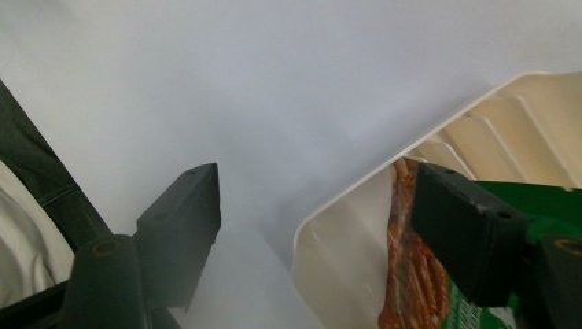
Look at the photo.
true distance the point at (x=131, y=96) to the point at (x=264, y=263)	8 inches
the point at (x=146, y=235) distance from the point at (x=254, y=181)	8 inches
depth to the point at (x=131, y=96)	11 inches
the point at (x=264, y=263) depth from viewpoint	11 inches
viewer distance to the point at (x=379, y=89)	10 inches
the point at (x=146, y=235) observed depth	3 inches
